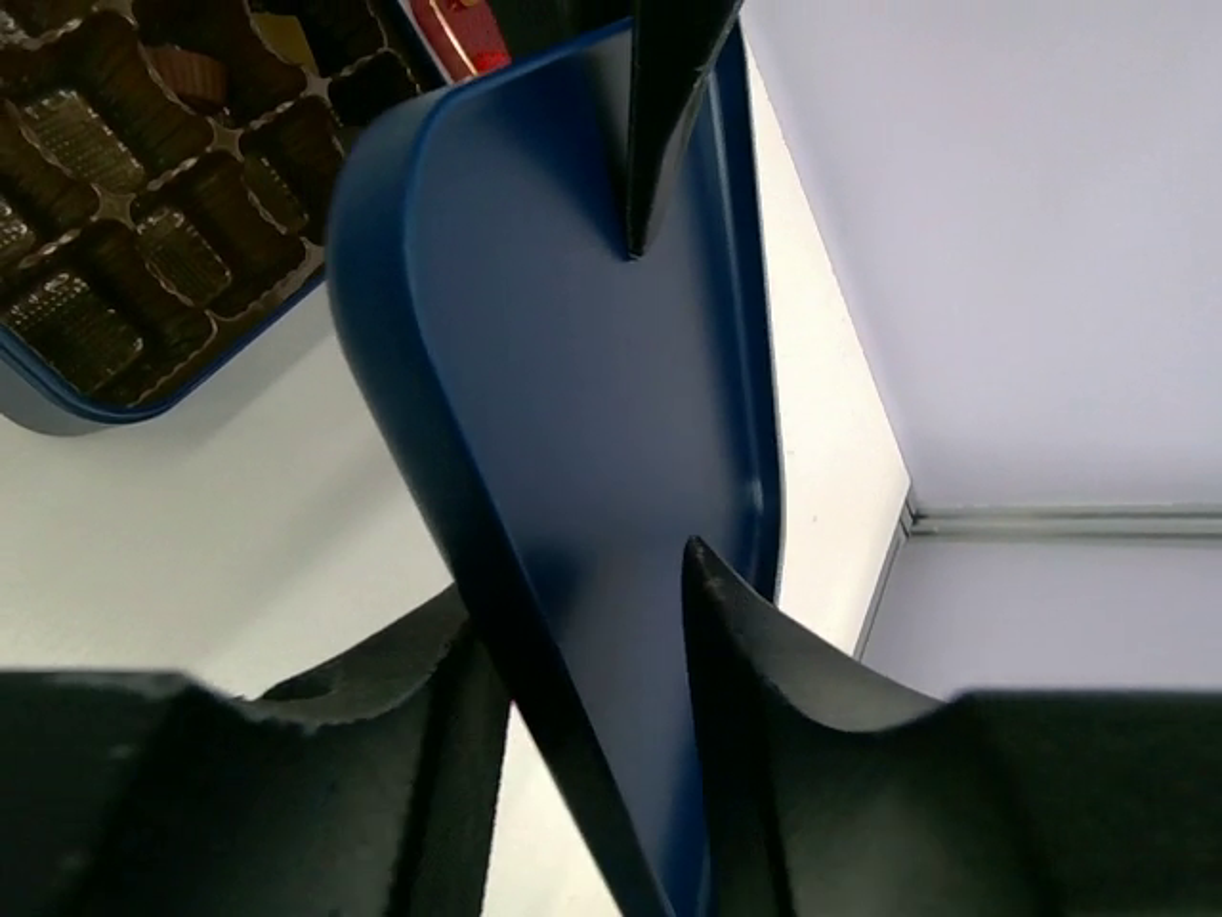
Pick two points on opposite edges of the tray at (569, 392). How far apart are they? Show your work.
Actual size ≈ 12.6 cm
Edge pixels: (527, 62), (597, 858)
Size in the image = √((597 - 527)² + (858 - 62)²) = 799 px
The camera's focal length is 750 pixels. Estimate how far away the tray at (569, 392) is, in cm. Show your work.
Distance from the camera = focal length · actual size / size in the image = 750 · 12.6 / 799 = 11.8 cm
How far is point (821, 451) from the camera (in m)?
0.664
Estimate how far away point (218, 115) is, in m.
0.264
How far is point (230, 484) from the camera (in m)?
0.278
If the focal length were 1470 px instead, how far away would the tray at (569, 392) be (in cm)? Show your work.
Distance from the camera = focal length · actual size / size in the image = 1470 · 12.6 / 799 = 23.2 cm
